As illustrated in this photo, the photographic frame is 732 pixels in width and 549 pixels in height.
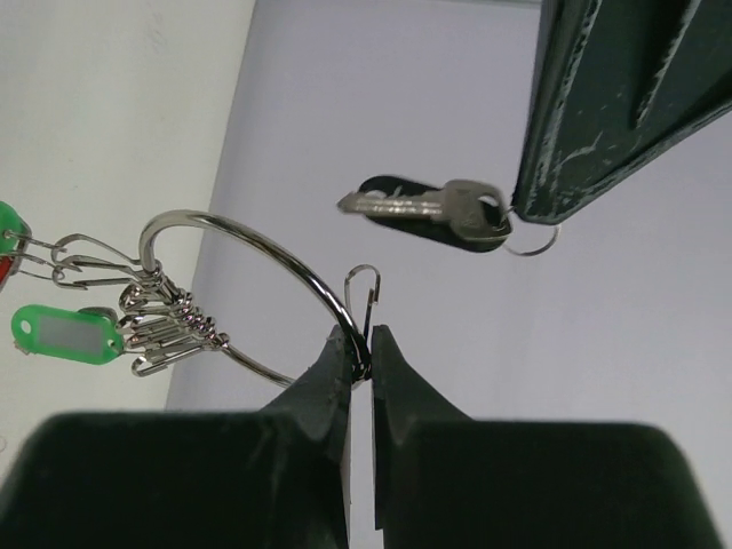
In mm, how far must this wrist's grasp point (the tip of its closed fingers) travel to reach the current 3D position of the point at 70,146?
445

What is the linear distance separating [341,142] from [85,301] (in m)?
0.465

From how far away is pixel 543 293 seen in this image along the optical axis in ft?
2.316

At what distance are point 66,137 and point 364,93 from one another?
19.02 inches

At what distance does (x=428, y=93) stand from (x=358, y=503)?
688mm

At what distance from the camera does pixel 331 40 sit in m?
0.792

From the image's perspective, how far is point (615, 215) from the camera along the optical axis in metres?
0.708

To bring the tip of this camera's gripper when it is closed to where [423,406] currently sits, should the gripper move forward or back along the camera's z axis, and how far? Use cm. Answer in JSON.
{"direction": "back", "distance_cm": 7.1}

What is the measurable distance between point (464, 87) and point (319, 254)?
37.9cm

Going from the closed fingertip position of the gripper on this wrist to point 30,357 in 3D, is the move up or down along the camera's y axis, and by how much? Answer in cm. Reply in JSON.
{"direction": "down", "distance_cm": 6.1}

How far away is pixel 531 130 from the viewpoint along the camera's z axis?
0.406ft

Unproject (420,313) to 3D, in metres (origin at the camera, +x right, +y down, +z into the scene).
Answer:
(0.085, 0.058, 0.722)

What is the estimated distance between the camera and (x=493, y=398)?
2.279ft

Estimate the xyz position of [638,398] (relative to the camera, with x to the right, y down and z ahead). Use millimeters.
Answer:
(414, 184, 673)

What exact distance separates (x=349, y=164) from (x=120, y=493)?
76.1 centimetres

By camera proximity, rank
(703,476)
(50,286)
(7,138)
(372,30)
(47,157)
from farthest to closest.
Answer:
(372,30) → (703,476) → (50,286) → (47,157) → (7,138)

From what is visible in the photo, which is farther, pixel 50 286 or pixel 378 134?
pixel 378 134

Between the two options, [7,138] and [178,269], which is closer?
[7,138]

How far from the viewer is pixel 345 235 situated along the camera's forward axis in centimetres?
74.9

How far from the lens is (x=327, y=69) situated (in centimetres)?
78.6

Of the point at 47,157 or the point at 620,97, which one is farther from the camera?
the point at 47,157

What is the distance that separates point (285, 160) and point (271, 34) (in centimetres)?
24.1

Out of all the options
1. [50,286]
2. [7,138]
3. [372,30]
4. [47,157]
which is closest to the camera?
[7,138]

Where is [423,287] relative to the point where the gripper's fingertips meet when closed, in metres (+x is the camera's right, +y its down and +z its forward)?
(0.093, -0.002, 0.577)

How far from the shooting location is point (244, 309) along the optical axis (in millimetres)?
750

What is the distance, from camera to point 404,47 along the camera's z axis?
30.63 inches

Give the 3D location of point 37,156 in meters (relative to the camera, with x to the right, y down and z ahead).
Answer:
(-0.305, -0.112, 0.407)
